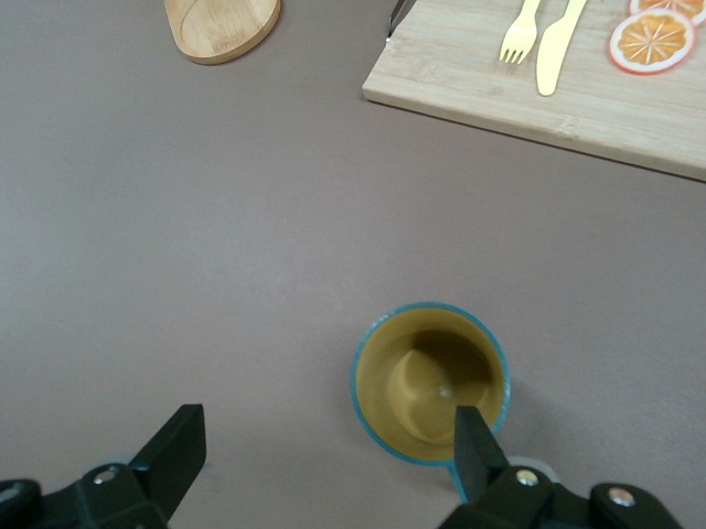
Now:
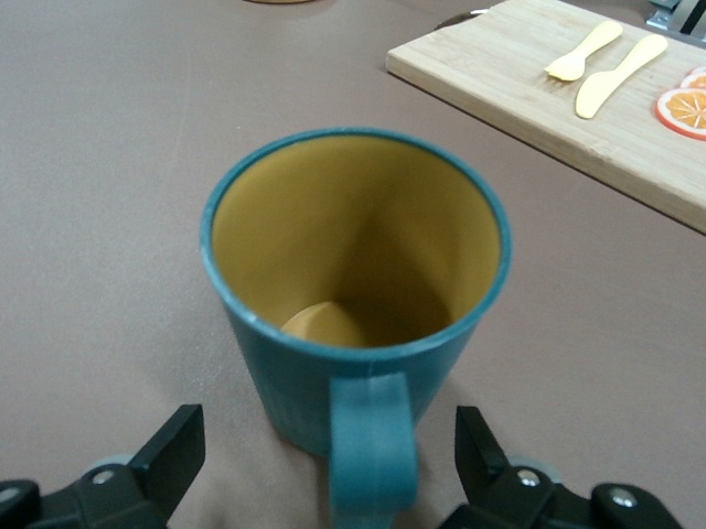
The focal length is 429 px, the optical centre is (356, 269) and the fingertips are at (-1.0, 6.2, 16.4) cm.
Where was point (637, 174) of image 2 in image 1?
[602, 143]
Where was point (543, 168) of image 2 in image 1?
[525, 156]
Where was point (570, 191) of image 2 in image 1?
[552, 173]
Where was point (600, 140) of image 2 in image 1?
[565, 117]
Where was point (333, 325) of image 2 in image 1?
[422, 367]
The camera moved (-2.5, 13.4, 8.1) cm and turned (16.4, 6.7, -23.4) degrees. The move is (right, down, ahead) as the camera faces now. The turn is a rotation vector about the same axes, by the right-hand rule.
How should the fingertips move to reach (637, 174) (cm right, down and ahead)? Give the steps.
In image 1: (602, 143)
Lens distortion: small
With the camera's turn undone = (602, 143) rotated by (-16.4, -6.7, 23.4) degrees = (542, 359)
Shift in y = 359 - 174 = 185 px
Pixels from centre = 359 - 269 = 90 px
Depth = (focal length * move down - pixels from centre * move ahead) / shift = (429 * 13.4 - 90 * 8.1) / 185 = (5748.6 - 729) / 185 = 5019.6 / 185 = 27.1 cm
Right of the camera ~ 17.9 cm
Down from the camera ~ -6.1 cm
Offset = (right, down, depth) - fingertips = (17.9, -6.1, 27.1) - (-1.0, 6.2, 16.4) = (18.9, -12.3, 10.7) cm
Between the fingers? no
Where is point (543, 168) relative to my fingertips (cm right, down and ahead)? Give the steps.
In image 1: (525, 156)
Lens distortion: small
With the camera's turn undone = (525, 156) rotated by (-16.4, -6.7, 23.4) degrees = (474, 342)
Shift in y = 342 - 168 = 174 px
Pixels from centre = 342 - 269 = 73 px
Depth = (focal length * move down - pixels from centre * move ahead) / shift = (429 * 13.4 - 73 * 8.1) / 174 = (5748.6 - 591.3) / 174 = 5157.3 / 174 = 29.6 cm
Right of the camera = (x - centre x) * depth / focal length = (543 - 356) * 29.6 / 429 = 12.9 cm
Down from the camera = (y - centre y) * depth / focal length = (168 - 269) * 29.6 / 429 = -7.0 cm
Offset = (right, down, depth) - fingertips = (12.9, -7.0, 29.6) - (-1.0, 6.2, 16.4) = (13.9, -13.2, 13.2) cm
Between the fingers? no
